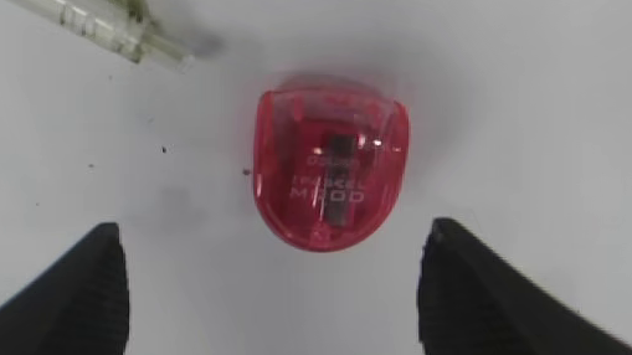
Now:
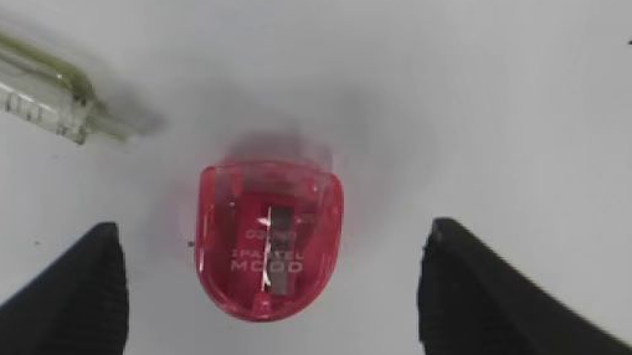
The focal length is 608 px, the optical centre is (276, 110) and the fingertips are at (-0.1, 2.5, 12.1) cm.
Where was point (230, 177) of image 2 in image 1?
[290, 103]
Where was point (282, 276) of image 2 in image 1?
[342, 205]
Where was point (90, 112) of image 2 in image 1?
[145, 29]
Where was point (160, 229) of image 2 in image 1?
[216, 154]
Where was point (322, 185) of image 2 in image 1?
[385, 113]
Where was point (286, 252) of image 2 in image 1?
[347, 181]
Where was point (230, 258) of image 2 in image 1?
[289, 185]
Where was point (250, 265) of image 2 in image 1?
[310, 192]
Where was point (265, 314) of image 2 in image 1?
[323, 244]
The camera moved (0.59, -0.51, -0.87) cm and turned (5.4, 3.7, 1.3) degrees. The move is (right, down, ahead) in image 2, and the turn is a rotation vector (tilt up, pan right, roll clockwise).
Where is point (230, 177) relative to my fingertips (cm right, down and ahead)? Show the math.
Match in image 1: (290, 103)
Lens distortion: small
Without the rotation = (290, 103) rotated by (-5.4, -3.7, -1.3) degrees = (251, 161)
Shift in x = 251 − 230 = 21 px
Pixels from centre = 251 − 276 = -25 px
Depth = (focal length × move right − pixels from centre × move ahead) / shift = (608 × 0.59 − (-25) × (-0.87)) / 21 = (358.72 − 21.75) / 21 = 336.97 / 21 = 16.0 cm
Right of the camera = (x − centre x) × depth / focal length = (230 − 276) × 16.0 / 608 = -1.2 cm
Down from the camera = (y − centre y) × depth / focal length = (177 − 110) × 16.0 / 608 = 1.8 cm
Offset = (right, down, depth) − fingertips = (-1.2, 1.8, 16.0) − (-0.1, 2.5, 12.1) = (-1.1, -0.7, 3.9) cm
Is that point where the fingertips would close? no
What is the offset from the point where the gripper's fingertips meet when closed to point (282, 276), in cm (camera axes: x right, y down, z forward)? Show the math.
Match in image 1: (342, 205)
Lens distortion: small
Without the rotation = (342, 205) rotated by (-5.4, -3.7, -1.3) degrees = (306, 263)
Shift in x = 306 − 282 = 24 px
Pixels from centre = 306 − 276 = 30 px
Depth = (focal length × move right − pixels from centre × move ahead) / shift = (608 × 0.59 − 30 × (-0.87)) / 24 = (358.72 − (-26.1)) / 24 = 384.82 / 24 = 16.0 cm
Right of the camera = (x − centre x) × depth / focal length = (282 − 276) × 16.0 / 608 = 0.2 cm
Down from the camera = (y − centre y) × depth / focal length = (276 − 110) × 16.0 / 608 = 4.4 cm
Offset = (right, down, depth) − fingertips = (0.2, 4.4, 16.0) − (-0.1, 2.5, 12.1) = (0.3, 1.9, 3.9) cm
Is that point where the fingertips would close? no
